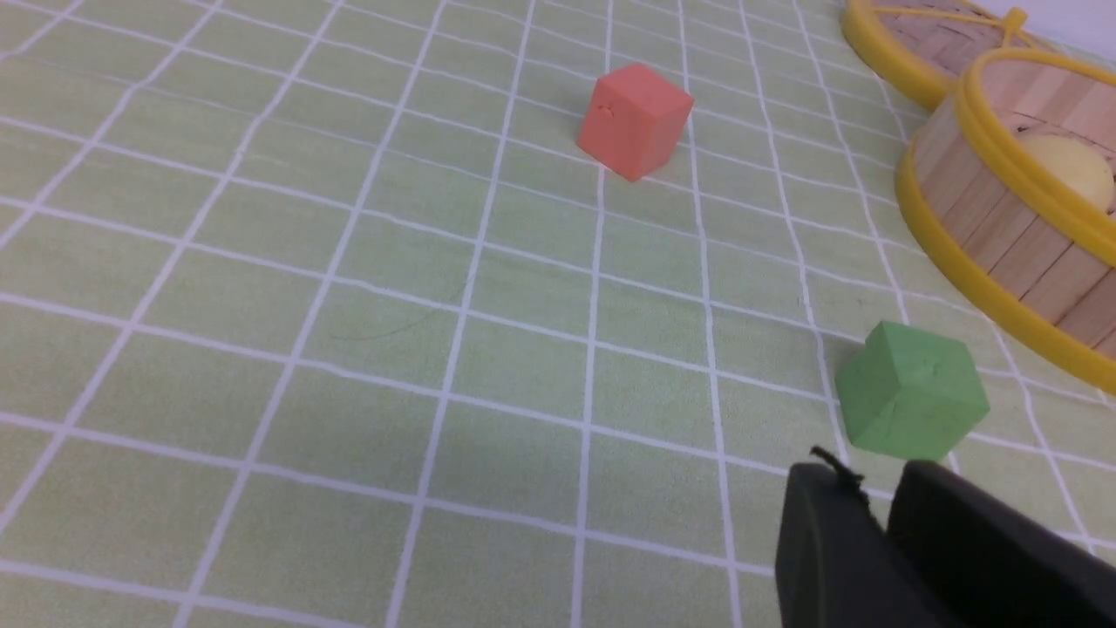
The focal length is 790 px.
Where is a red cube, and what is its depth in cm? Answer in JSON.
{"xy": [637, 114], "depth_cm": 35.2}
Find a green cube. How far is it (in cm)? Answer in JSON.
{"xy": [912, 398], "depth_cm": 27.4}
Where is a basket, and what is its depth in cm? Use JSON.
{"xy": [1013, 236], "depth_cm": 36.3}
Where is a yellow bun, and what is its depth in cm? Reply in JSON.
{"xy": [1067, 158], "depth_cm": 37.5}
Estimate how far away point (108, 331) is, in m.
0.238
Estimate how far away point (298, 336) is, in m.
0.256
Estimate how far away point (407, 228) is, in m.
0.305
